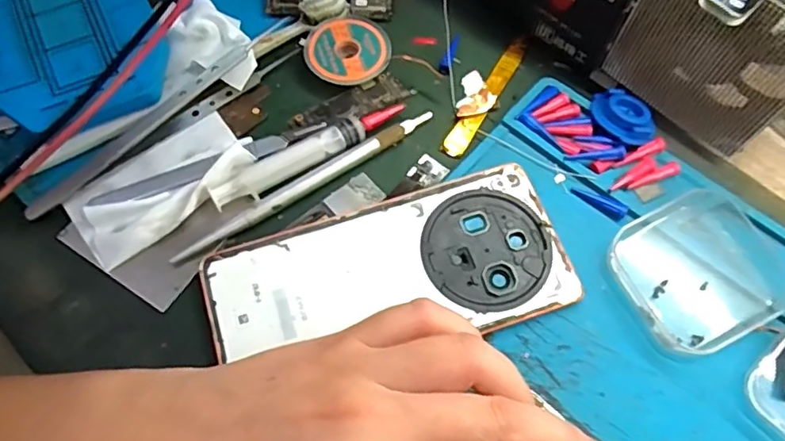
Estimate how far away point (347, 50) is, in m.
0.302
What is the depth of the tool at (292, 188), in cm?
27.9
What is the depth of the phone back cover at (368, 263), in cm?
25.8
